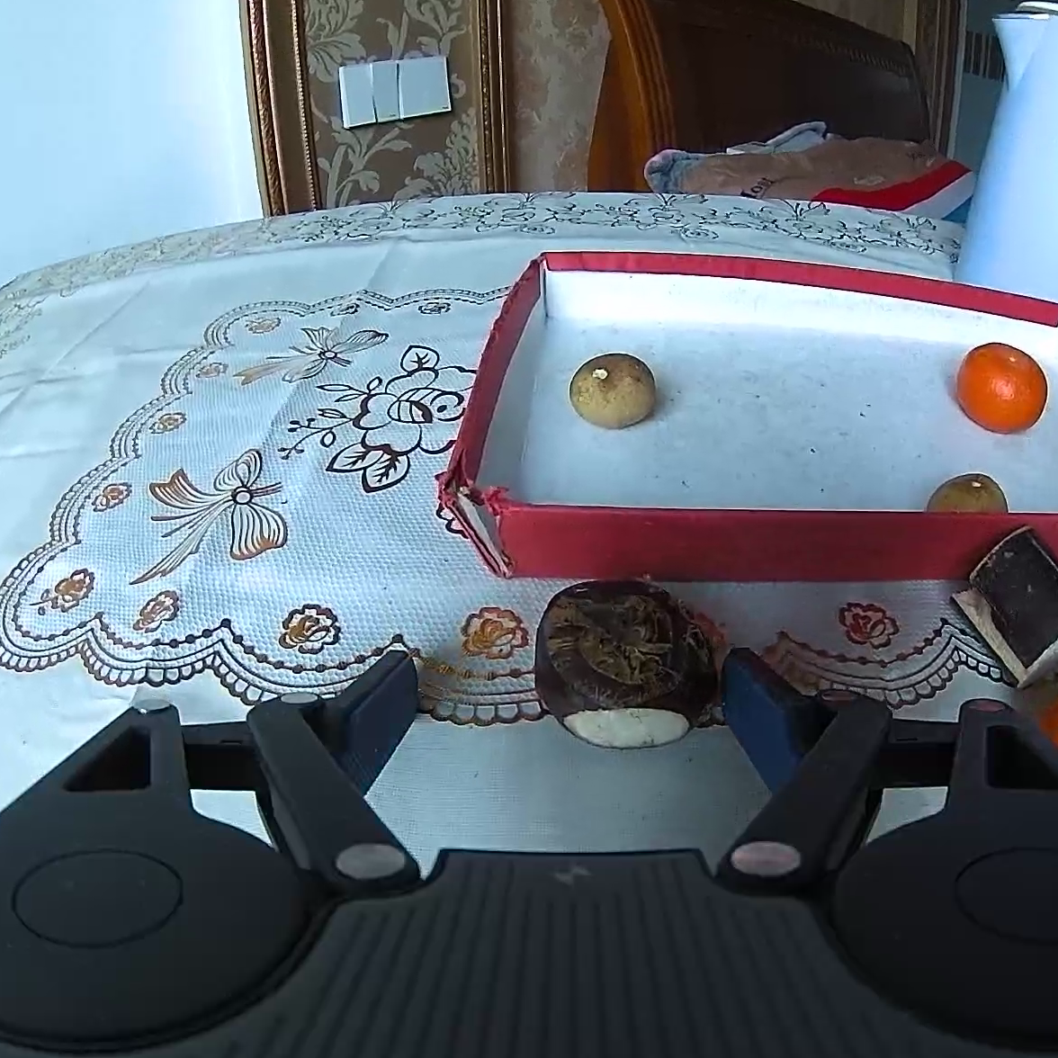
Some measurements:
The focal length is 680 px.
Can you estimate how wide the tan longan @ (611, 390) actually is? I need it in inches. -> About 1.2 in.
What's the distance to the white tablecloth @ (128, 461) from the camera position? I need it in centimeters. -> 24.3 cm from the camera.
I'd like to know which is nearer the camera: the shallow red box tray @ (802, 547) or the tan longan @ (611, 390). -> The shallow red box tray, it seems.
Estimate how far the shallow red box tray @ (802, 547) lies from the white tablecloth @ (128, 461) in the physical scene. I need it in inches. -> approx 10.3 in
